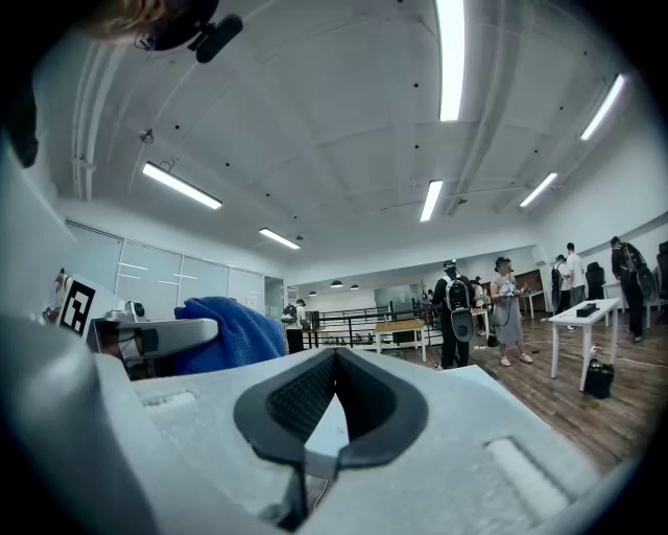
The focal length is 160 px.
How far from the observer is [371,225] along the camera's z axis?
4460 mm

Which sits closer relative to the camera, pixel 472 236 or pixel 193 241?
pixel 193 241

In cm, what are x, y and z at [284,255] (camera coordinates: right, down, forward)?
(-175.7, -47.5, 514.1)

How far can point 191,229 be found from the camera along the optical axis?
2.46 m

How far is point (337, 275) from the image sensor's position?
4.58m

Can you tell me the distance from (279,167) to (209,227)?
200.7 cm

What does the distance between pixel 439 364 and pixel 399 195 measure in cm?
357.0

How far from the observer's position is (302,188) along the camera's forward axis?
300.9 centimetres

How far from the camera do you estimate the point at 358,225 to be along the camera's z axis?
175.51 inches

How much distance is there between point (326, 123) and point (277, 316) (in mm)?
4823

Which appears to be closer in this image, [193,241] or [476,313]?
[193,241]

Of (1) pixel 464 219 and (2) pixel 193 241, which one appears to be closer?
(2) pixel 193 241

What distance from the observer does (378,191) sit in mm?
3247

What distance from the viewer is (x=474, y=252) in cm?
341.1

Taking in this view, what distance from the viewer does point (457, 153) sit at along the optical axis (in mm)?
1969

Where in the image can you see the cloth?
(235, 332)

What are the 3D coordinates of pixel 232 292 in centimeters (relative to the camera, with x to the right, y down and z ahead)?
(-233.5, 50.3, 313.4)

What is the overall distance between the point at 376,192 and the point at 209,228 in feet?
12.40
